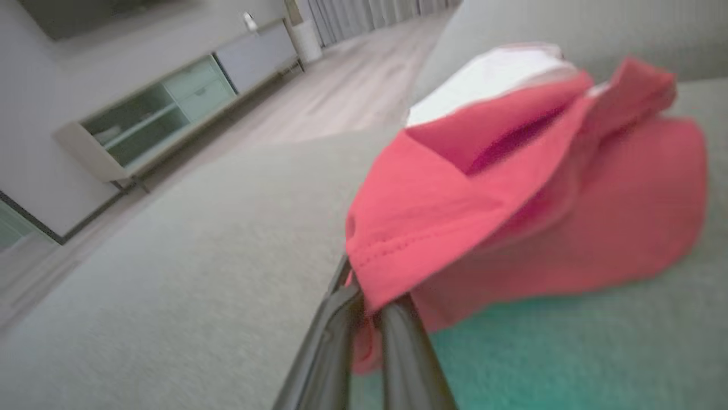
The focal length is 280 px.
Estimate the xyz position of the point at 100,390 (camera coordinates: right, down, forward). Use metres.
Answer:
(-0.171, 0.105, 0.172)

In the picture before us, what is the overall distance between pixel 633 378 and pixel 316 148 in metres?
0.322

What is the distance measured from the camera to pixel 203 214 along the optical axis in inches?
11.75

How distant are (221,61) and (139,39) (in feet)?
1.781

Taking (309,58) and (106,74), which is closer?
(106,74)

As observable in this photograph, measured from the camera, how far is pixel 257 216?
251 mm

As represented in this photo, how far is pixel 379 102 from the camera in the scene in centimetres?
146.6

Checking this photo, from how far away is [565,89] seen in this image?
156mm

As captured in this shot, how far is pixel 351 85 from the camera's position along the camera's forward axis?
6.228 feet

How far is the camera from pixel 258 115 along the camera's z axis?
2.143m

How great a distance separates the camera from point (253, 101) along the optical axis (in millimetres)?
2568

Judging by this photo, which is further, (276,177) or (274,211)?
(276,177)

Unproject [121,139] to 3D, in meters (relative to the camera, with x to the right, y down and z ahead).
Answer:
(-1.407, -0.516, 1.582)

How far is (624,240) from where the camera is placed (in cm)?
11.0

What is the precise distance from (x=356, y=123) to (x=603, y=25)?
1.075m

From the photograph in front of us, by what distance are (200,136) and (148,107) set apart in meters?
0.523

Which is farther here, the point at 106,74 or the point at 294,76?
the point at 294,76
